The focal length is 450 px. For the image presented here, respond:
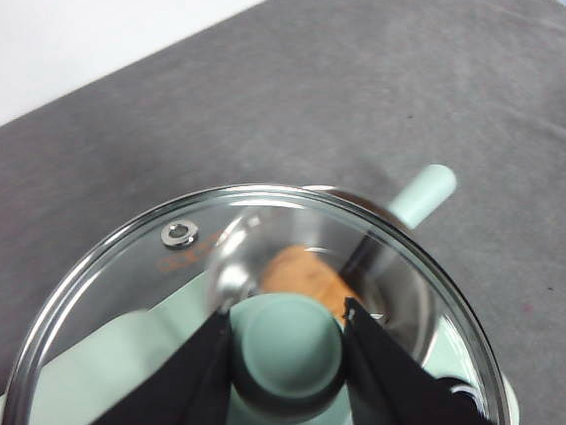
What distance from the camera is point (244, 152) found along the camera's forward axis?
0.524 m

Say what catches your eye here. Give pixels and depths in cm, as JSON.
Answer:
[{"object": "potato", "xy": [305, 279], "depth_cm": 17.8}]

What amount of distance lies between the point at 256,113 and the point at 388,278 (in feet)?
1.371

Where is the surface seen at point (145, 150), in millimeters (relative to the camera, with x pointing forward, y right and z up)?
(517, -157, 72)

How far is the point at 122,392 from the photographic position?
15.2cm

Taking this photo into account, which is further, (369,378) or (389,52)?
(389,52)

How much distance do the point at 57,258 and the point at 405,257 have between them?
1.259ft

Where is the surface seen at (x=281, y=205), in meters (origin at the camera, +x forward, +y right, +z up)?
(0.179, -0.001, 0.003)

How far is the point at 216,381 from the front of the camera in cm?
9.8

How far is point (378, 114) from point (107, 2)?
0.343 metres

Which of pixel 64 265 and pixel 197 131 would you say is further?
pixel 197 131

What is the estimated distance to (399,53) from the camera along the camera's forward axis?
62.2cm

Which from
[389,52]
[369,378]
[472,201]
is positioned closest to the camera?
[369,378]

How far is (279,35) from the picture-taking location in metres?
0.628

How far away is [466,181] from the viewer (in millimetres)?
522

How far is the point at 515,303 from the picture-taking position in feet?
1.473

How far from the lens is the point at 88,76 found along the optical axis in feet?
1.851

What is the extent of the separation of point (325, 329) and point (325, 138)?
450mm
